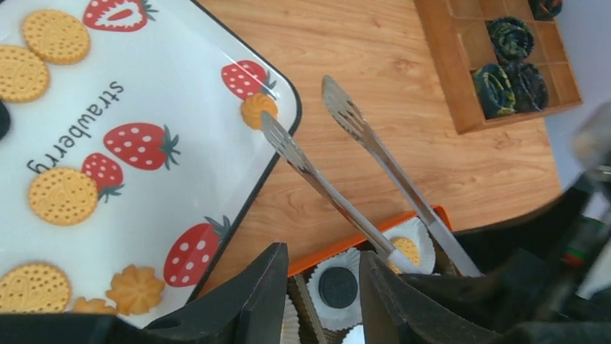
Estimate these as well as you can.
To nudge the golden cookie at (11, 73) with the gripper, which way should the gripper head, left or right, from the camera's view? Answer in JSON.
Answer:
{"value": "left"}
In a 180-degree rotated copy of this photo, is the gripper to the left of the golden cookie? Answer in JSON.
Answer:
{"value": "yes"}
